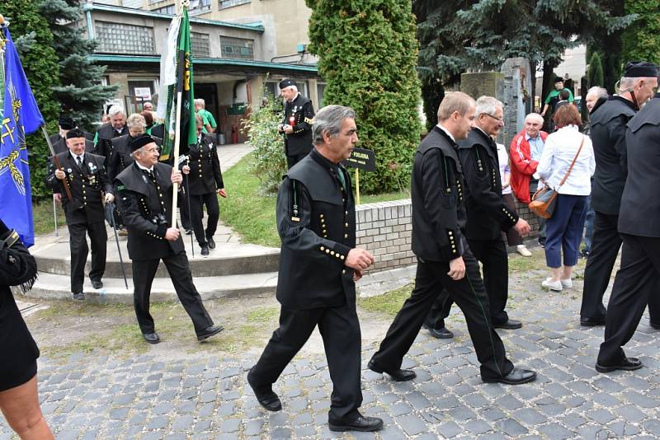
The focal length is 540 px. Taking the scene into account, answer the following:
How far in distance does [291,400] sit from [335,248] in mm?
1500

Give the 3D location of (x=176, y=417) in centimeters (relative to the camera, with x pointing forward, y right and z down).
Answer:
(407, -115, 148)

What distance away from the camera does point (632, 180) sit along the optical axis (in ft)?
13.7

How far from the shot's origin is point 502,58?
48.2ft

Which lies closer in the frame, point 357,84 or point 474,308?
point 474,308

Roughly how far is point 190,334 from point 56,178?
2962mm

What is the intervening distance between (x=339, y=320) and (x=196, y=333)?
2326mm

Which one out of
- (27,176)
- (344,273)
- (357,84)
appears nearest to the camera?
(344,273)

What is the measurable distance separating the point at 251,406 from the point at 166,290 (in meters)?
3.26

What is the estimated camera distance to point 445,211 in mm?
3842

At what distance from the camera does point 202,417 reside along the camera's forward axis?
4.04m

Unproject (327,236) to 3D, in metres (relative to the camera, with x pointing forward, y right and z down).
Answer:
(3.58, -0.01, 0.11)

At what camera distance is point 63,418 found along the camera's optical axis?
4.21m

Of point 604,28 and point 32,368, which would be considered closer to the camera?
point 32,368

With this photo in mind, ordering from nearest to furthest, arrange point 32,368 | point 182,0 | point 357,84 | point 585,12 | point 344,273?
1. point 32,368
2. point 344,273
3. point 182,0
4. point 357,84
5. point 585,12

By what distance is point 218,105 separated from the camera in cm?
2836

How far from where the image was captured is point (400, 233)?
23.4 ft

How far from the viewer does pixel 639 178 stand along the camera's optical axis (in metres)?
4.08

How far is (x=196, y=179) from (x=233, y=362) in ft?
12.3

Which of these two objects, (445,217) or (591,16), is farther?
(591,16)

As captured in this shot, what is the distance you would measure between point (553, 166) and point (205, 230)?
517cm

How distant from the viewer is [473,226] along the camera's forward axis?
494cm

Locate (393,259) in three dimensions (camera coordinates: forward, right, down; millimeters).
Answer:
(7117, 828, 514)
